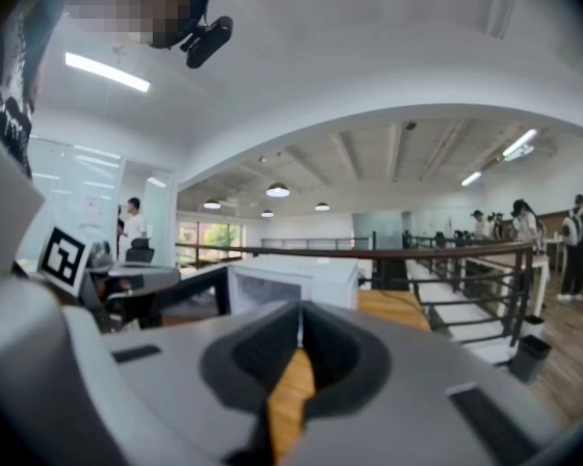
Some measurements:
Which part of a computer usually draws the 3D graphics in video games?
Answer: The graphics card (GPU)
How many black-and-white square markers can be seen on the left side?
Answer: There is one black-and-white square marker.
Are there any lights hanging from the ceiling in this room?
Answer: Yes, there are.
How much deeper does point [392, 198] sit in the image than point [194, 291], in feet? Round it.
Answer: 13
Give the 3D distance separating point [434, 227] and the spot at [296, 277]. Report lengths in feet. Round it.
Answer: 17
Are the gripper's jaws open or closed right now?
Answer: The gripper's jaws look closed, with their tips together.
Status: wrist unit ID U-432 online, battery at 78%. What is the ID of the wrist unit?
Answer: U-432
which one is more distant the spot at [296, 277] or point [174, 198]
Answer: point [174, 198]
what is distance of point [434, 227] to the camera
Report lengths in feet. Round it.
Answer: 12
